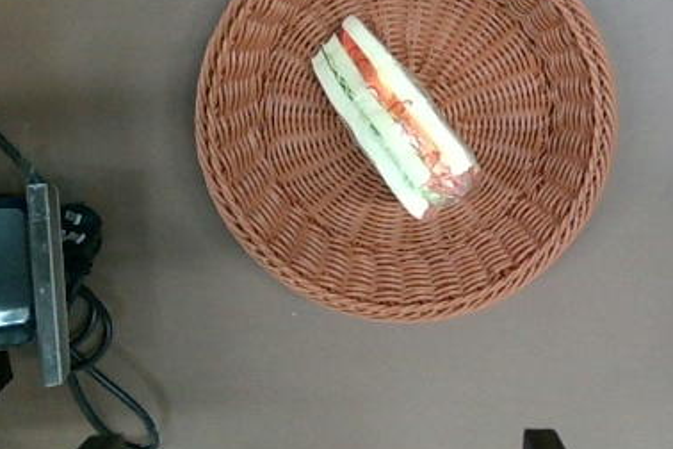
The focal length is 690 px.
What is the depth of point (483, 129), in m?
0.526
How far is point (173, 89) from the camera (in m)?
0.522
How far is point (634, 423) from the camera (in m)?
0.620
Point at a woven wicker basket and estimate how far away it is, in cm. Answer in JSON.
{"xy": [278, 212], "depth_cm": 52.4}
